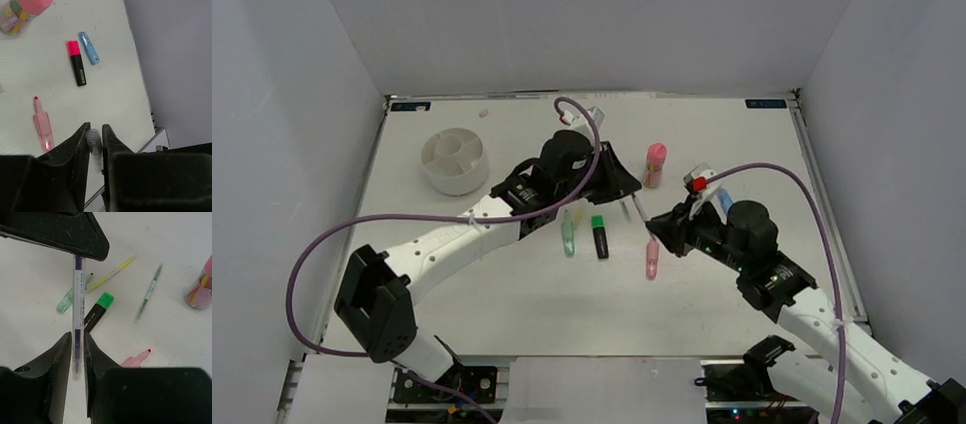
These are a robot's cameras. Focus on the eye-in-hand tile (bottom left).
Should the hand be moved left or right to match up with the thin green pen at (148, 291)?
right
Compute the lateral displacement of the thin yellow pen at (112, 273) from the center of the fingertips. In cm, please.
6.6 right
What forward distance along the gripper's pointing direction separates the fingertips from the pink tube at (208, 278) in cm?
13.6
